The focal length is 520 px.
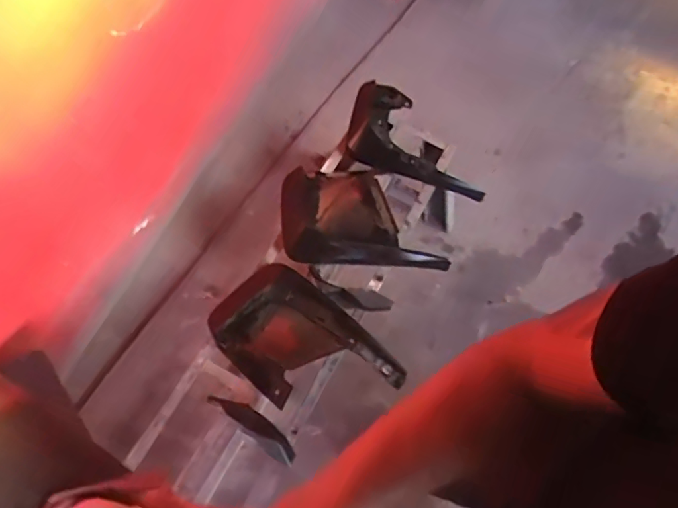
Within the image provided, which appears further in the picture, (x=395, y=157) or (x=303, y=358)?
(x=395, y=157)

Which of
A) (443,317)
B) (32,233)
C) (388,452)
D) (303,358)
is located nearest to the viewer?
(388,452)

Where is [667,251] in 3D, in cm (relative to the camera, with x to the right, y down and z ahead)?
(97.6, -0.8, 157.3)

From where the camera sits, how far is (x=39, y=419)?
0.443 m

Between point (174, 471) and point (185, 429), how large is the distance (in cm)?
10.2

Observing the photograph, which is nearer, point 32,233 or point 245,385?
point 245,385

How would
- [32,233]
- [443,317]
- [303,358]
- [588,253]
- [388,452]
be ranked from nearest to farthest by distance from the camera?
[388,452]
[303,358]
[32,233]
[443,317]
[588,253]

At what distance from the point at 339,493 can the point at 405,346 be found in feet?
3.373

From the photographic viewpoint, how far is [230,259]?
1461mm

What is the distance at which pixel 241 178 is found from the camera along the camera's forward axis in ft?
4.868

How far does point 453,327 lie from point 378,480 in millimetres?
1057

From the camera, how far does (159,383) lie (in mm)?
1378

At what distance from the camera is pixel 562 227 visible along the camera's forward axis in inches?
63.31

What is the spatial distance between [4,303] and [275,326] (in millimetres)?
663

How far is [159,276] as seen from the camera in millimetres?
1384

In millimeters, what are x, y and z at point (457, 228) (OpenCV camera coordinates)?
(351, -75, 1556)

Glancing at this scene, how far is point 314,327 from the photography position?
106.8 centimetres

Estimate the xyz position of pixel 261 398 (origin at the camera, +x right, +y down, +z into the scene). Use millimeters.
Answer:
(-159, 298, 1070)

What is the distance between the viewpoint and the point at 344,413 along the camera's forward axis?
1390 millimetres

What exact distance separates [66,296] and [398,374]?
83.0 centimetres

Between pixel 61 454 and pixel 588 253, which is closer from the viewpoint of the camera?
pixel 61 454

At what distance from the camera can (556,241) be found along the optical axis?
160.3cm

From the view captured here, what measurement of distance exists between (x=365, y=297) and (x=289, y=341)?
19.0 cm
